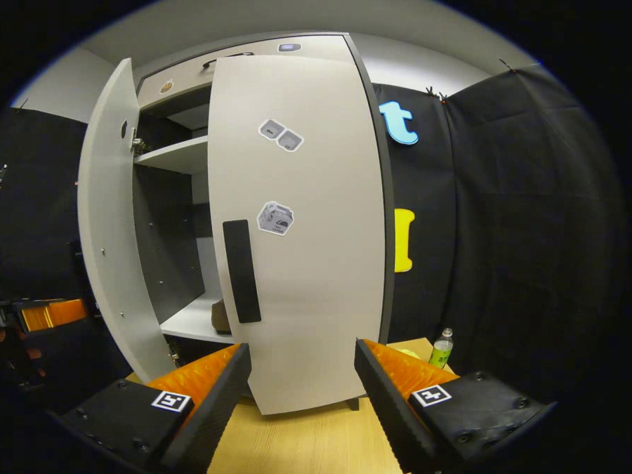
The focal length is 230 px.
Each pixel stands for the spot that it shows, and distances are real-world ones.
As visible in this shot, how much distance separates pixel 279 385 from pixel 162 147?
691mm

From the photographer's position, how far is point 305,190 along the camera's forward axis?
0.32 meters

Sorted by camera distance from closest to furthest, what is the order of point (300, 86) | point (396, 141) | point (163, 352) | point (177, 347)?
point (300, 86)
point (163, 352)
point (177, 347)
point (396, 141)

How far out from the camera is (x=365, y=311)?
36.8 cm

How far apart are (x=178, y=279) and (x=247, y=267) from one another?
368 millimetres

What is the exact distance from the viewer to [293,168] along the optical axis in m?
0.32

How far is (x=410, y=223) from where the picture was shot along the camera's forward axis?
40.43 inches

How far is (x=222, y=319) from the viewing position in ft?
1.34

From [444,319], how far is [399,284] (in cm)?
44.8

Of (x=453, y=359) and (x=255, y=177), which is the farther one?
(x=453, y=359)

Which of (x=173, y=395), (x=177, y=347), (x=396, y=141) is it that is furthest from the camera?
(x=396, y=141)

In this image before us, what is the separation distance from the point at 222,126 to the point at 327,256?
28.1cm

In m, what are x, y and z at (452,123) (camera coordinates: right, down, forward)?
(0.779, -0.722, 0.937)

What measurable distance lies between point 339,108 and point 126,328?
600mm

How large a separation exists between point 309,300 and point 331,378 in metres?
0.22

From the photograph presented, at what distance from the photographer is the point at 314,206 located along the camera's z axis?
0.33 metres

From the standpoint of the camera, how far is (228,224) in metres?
0.30

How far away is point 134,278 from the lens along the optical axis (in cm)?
34.1

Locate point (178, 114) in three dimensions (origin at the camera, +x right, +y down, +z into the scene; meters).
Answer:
(-0.352, -0.377, 0.432)

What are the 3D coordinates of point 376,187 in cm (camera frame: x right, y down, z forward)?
(9.7, -9.0, 34.7)

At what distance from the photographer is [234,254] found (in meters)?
0.31

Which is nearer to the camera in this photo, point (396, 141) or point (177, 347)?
point (177, 347)
